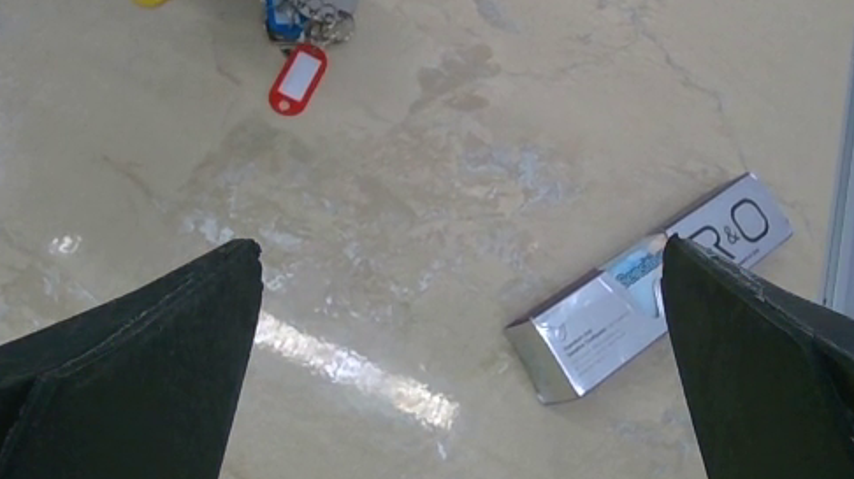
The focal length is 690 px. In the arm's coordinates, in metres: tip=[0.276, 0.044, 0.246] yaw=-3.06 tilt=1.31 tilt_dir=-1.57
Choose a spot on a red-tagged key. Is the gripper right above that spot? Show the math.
Red-tagged key: at (294, 88)
Going straight down, the gripper lands at: (328, 381)
Error right in the image ~ -0.035 m
Error up in the image ~ 0.164 m
Image right, in the arm's axes = (cos(yaw), sin(yaw)) = (cos(-3.06), sin(-3.06)) = (-0.997, -0.082)
Image up, in the arm's axes = (-sin(yaw), cos(yaw)) = (0.082, -0.997)
Move = error right * image right + error up * image up = -0.035 * (-0.997, -0.082) + 0.164 * (0.082, -0.997) = (0.048, -0.161) m
New position = tip + move = (0.276, 0.044) + (0.048, -0.161) = (0.324, -0.117) m
Length of the move = sqrt(0.048**2 + (-0.161)**2) = 0.168 m
Lined up (within 0.02 m)? 0.168 >= 0.02, so no
